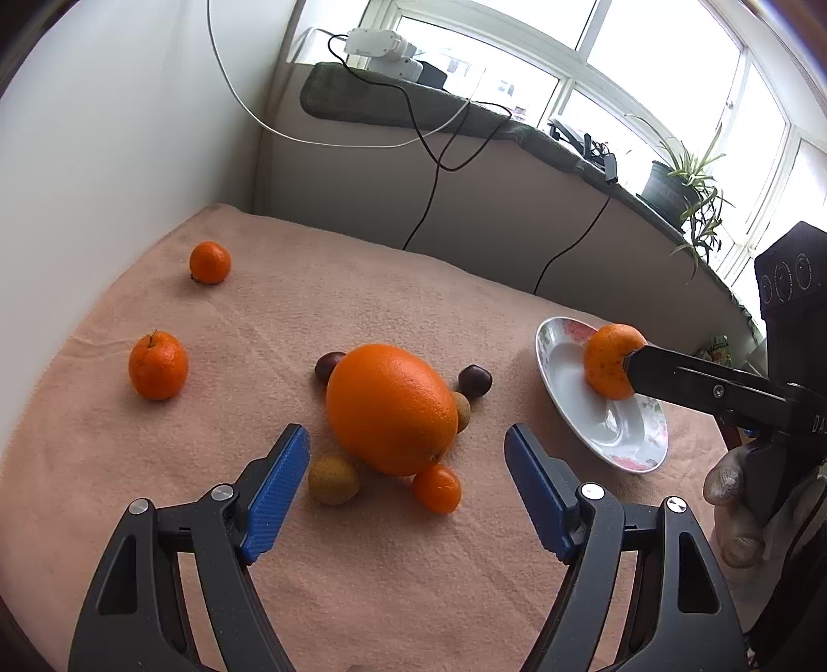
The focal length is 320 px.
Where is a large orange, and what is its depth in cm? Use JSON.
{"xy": [392, 411], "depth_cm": 14.0}
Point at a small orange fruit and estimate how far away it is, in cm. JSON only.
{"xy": [159, 365], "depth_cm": 13.7}
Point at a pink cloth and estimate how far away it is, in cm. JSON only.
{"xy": [383, 584], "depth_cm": 12.3}
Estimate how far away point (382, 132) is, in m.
0.367
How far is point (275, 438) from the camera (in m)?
0.161
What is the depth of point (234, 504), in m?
0.069
